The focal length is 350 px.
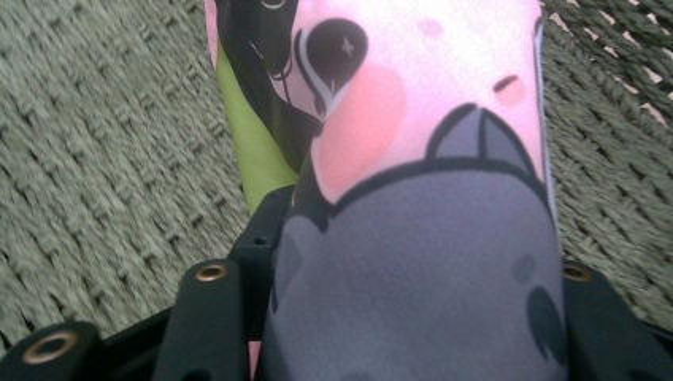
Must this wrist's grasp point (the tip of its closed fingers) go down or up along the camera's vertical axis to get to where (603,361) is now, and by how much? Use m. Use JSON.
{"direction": "down", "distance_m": 0.019}

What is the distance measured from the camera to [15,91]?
0.127 m

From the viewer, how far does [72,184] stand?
0.122m

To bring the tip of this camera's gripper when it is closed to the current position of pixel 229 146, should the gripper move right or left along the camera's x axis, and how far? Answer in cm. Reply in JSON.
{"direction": "left", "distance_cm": 5.0}

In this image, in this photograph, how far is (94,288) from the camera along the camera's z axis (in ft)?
0.379

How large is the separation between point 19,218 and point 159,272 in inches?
2.05

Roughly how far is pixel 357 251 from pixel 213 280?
0.119 feet

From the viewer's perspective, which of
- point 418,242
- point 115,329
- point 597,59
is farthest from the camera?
point 597,59

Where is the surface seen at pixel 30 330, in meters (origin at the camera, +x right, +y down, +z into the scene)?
(-0.100, 0.046, 0.112)

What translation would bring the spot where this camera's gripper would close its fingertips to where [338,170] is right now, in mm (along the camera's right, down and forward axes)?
(-9, -11, -54)

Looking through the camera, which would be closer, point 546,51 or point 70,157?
point 70,157

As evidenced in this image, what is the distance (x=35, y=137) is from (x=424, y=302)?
5.77 inches

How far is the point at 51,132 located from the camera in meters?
0.123

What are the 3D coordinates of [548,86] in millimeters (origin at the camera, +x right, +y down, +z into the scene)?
(87, -43, 141)

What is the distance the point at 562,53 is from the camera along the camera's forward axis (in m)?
0.145

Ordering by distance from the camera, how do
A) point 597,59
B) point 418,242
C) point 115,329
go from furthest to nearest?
point 597,59 > point 115,329 > point 418,242

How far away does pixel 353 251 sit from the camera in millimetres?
56

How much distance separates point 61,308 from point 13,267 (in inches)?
0.85

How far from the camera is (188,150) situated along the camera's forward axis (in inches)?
5.00

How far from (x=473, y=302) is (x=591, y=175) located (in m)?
0.117

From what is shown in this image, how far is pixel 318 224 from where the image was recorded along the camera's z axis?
0.060 m

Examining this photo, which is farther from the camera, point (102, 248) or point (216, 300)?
point (102, 248)

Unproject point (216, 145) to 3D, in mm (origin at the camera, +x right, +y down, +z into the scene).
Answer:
(-45, -17, 128)

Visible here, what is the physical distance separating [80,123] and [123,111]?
0.049ft

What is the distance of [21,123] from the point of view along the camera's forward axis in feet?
0.406

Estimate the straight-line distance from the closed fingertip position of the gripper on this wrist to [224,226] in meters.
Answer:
0.051
